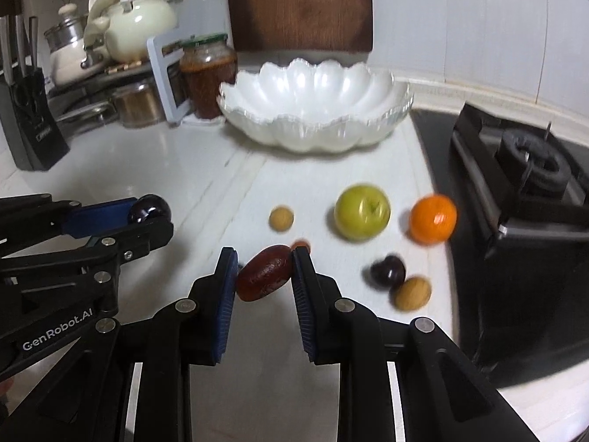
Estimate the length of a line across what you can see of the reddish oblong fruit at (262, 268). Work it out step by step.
Physical size ≈ 1.8 cm
Edges: (253, 257), (278, 289)
Size in pixels = √((278 − 253)² + (289 − 257)²) = 41 px
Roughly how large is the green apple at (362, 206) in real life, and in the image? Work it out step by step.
Physical size ≈ 4.7 cm
Edges: (362, 183), (362, 241)
Size in pixels = 241 − 183 = 58 px
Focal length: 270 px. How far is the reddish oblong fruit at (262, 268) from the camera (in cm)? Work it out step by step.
Depth = focal length × physical size / size in pixels = 270 × 1.8 / 41 = 11.9 cm
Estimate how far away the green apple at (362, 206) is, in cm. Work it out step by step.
Depth = focal length × physical size / size in pixels = 270 × 4.7 / 58 = 21.9 cm
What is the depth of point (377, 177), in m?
0.289
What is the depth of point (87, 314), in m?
0.069
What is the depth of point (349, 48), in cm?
42.2
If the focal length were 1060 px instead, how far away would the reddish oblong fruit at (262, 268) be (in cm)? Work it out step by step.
Depth = focal length × physical size / size in pixels = 1060 × 1.8 / 41 = 46.5 cm
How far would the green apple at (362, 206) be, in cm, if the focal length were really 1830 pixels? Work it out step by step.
Depth = focal length × physical size / size in pixels = 1830 × 4.7 / 58 = 148.3 cm
